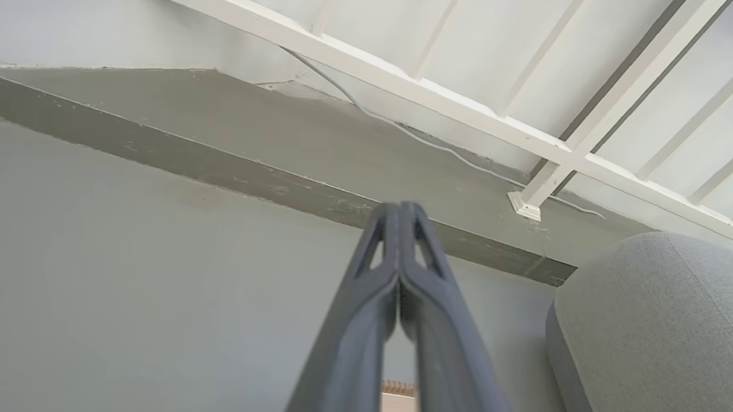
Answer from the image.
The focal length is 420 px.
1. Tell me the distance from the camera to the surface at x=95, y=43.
653 millimeters
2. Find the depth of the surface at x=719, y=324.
477 millimeters
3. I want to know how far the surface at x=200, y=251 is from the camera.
619 millimeters
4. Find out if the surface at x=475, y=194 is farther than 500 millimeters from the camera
yes
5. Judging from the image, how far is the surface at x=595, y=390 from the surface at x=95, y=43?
901 millimeters
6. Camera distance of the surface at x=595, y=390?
572 millimeters
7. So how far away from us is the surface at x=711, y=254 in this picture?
560 millimeters
